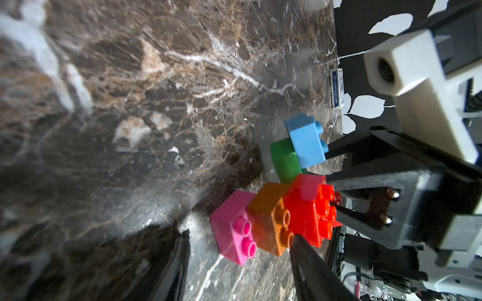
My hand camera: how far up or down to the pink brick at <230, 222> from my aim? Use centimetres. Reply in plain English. 0.4 cm up in the tool frame.
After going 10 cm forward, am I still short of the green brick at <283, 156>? no
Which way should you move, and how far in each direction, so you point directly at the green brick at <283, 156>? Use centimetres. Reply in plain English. 3.7 cm to the right and 2.1 cm up should do it.
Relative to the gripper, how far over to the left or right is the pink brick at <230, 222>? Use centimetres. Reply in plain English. 0.4 cm to the left.
